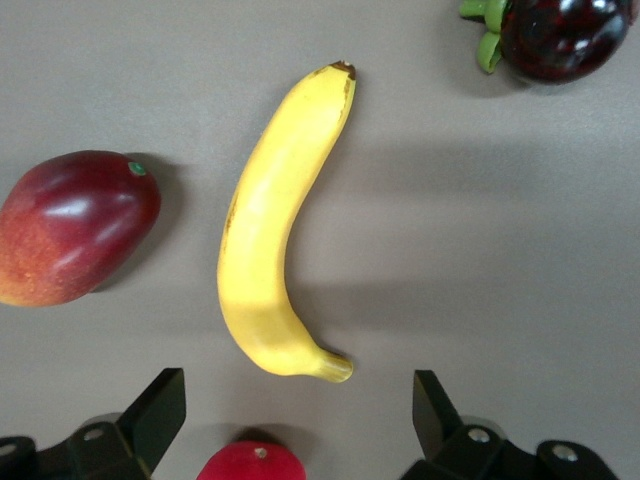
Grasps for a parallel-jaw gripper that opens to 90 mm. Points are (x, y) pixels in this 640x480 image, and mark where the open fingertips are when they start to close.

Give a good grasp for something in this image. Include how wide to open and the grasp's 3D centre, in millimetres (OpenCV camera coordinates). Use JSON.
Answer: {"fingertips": [[213, 235], [313, 235]], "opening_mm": 63, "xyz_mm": [-37, -5, 238]}

